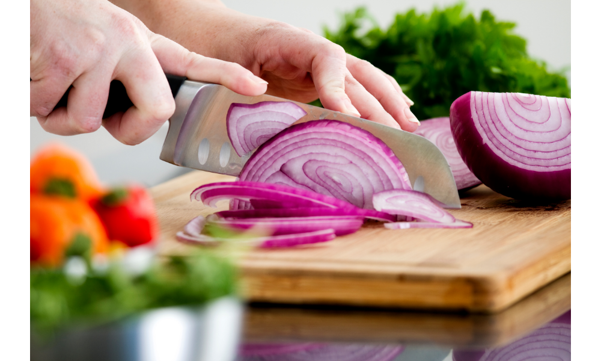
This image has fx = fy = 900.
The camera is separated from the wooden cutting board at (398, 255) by 462 mm.
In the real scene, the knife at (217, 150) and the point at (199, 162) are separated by 15 mm, point to point.
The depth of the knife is 576 mm.
